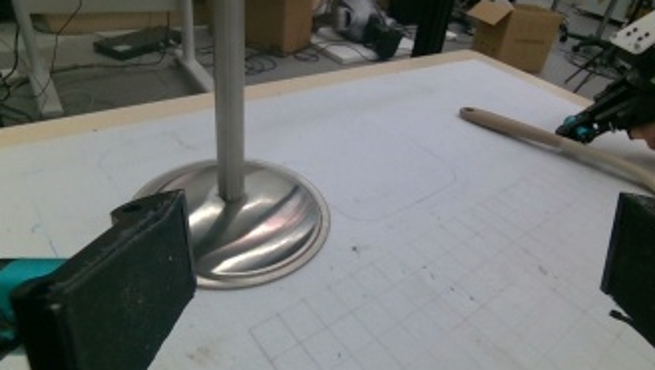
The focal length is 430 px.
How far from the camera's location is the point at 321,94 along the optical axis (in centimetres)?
54.2

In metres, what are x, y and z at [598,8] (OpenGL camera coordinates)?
(2.298, 1.496, -3.493)

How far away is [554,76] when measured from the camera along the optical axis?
8.803 feet

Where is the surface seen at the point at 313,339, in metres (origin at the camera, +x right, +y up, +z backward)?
(-0.008, -0.089, -0.251)

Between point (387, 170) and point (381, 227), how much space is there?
0.089 metres

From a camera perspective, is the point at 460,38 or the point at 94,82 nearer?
the point at 94,82

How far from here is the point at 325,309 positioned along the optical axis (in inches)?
10.62

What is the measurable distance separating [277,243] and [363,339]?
9.1 centimetres

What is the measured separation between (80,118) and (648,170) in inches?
24.49

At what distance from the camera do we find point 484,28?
8.622 feet

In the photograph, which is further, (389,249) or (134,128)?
(134,128)

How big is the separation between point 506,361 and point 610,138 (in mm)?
435

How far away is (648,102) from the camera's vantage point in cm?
43.0

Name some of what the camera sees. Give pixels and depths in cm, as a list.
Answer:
- spatula [532,136]: 50.2 cm

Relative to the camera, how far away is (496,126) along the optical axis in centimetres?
51.8

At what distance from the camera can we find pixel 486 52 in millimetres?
2653

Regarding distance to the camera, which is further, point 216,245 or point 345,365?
point 216,245

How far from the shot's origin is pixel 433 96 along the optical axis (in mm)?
587
